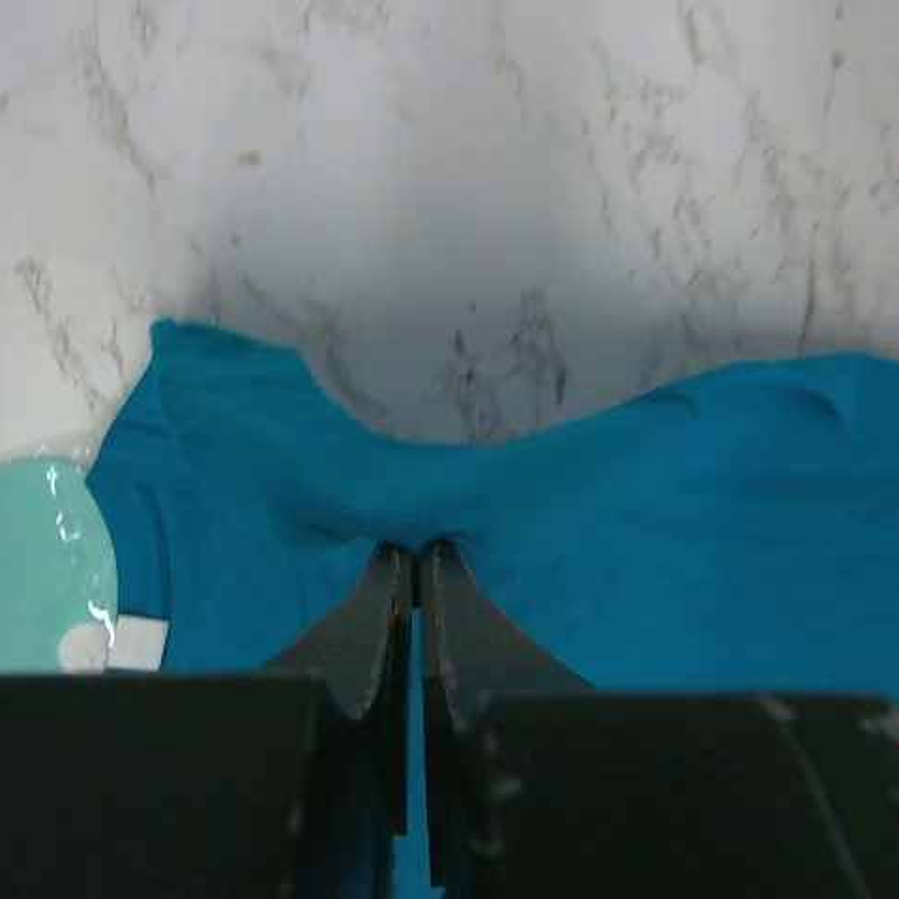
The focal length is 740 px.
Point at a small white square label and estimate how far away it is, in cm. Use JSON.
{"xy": [139, 641], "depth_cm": 36.3}
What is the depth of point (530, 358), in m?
0.380
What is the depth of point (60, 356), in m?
0.343
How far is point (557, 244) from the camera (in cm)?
37.6
